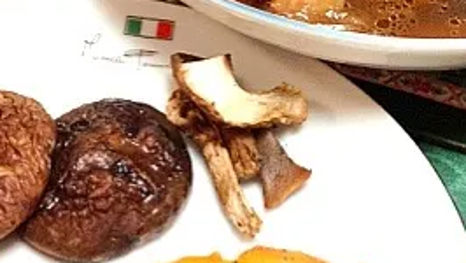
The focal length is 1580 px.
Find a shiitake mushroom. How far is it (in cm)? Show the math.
Position in the image: (109, 183)
Opposite edges: (51, 255), (162, 114)
Size in pixels = √((162 - 51)² + (255 - 114)²) = 179 px
Physical size ≈ 5.2 cm
Distance = focal length × physical size / size in pixels = 1580 × 5.2 / 179 = 45.9 cm
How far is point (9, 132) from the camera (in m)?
0.457
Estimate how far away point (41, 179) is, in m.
0.452
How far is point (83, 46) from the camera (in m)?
0.501
